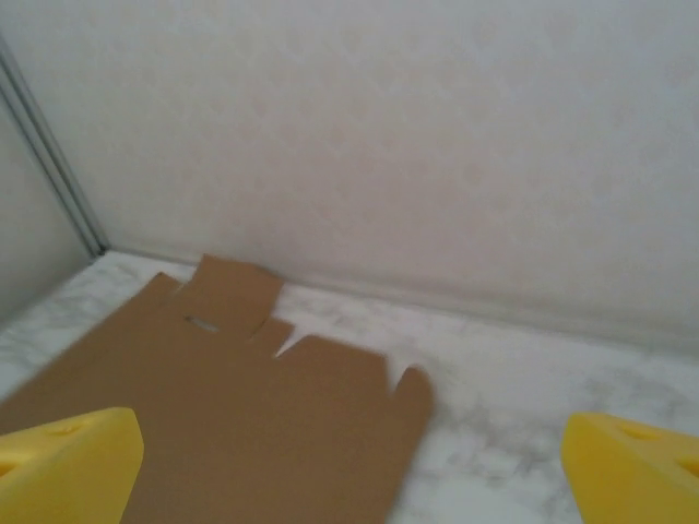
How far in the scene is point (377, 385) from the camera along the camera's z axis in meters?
0.490

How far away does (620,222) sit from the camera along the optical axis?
447 mm

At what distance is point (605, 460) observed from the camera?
7.9cm

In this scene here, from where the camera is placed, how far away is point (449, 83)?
0.421 meters

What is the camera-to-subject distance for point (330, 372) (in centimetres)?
51.1

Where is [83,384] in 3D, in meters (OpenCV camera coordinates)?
(-0.330, 0.148, 0.528)

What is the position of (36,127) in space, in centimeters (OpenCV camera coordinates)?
(-50.0, -22.2, 68.1)

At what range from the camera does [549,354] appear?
1.642 feet

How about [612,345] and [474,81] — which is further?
[612,345]

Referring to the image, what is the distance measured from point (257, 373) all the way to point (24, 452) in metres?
0.465

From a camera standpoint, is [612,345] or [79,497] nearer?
[79,497]

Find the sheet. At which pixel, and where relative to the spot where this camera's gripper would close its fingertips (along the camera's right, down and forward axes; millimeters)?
[220, 405], offset (-149, 125, 398)

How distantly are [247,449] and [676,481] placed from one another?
0.441 metres

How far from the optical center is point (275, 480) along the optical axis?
41.4 centimetres

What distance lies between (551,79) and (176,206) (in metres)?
0.559

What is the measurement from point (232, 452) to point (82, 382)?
9.19 inches

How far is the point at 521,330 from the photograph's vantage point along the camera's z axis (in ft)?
1.751

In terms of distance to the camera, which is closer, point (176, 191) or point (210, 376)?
point (210, 376)
